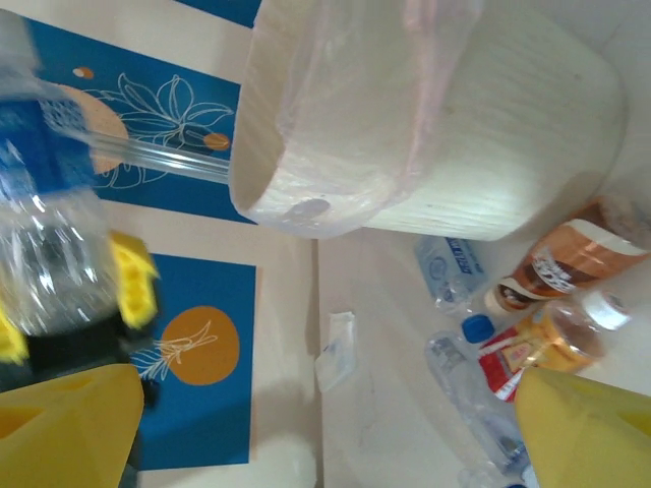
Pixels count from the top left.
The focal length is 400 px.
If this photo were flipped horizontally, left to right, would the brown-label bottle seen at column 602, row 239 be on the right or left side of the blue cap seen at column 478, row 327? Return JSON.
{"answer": "left"}
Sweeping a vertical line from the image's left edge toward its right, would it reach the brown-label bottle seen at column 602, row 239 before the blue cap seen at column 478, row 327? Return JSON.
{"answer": "no"}
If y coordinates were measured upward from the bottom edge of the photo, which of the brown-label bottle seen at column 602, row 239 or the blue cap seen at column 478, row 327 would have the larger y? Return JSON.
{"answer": "the brown-label bottle"}
